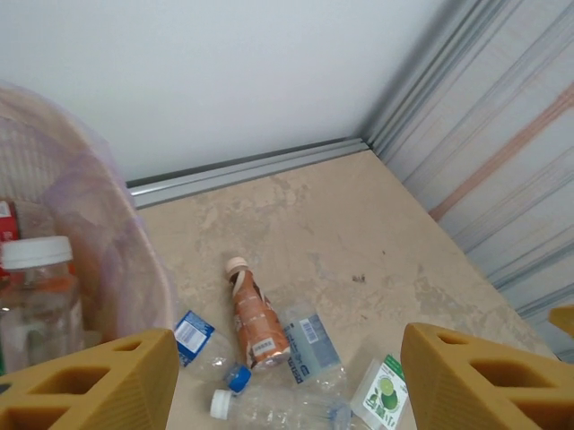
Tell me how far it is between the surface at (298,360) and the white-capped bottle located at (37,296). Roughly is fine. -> About 33 cm
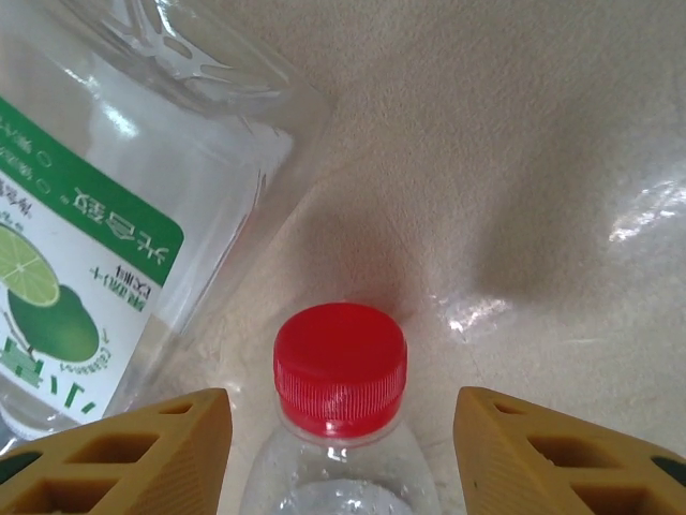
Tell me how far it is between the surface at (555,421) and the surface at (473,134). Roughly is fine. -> About 6 cm
